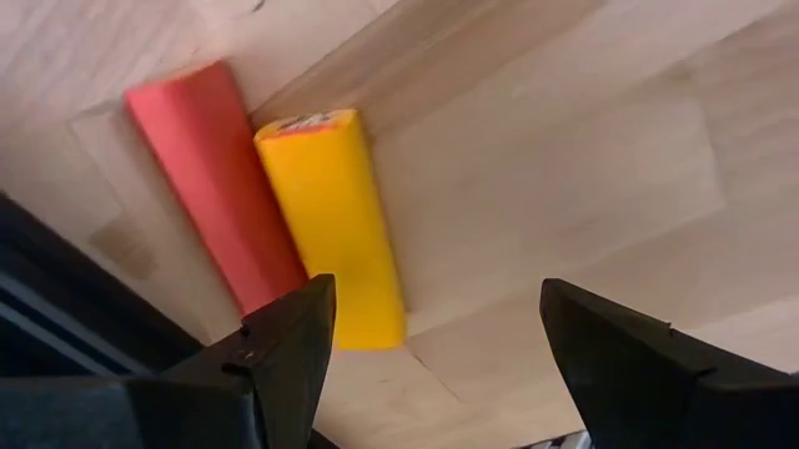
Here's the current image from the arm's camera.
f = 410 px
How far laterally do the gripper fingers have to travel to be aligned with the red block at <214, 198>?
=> left: 5.7 cm
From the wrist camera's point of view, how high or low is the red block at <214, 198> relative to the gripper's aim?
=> up: 2.8 cm
